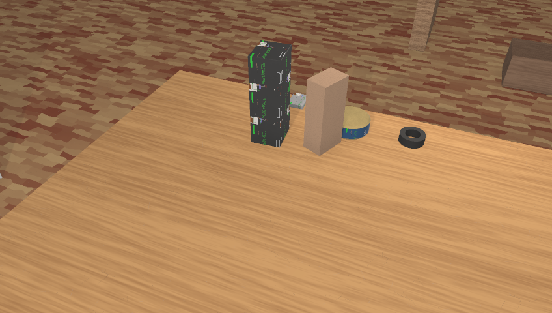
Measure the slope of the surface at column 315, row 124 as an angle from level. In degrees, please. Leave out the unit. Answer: 90
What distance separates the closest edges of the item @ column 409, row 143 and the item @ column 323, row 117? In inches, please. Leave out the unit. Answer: 4.8
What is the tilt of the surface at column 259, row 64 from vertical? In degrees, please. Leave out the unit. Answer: 0
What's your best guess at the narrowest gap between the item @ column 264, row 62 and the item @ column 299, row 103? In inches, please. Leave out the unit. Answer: 3.3
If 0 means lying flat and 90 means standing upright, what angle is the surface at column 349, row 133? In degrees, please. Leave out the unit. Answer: 90
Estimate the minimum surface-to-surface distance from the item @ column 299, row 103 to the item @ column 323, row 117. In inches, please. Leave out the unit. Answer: 4.1
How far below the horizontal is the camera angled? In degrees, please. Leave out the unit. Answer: 39
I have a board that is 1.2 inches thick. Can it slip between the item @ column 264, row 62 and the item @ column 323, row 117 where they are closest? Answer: Yep
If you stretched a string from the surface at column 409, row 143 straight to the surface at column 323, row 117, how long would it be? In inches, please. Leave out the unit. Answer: 8.0
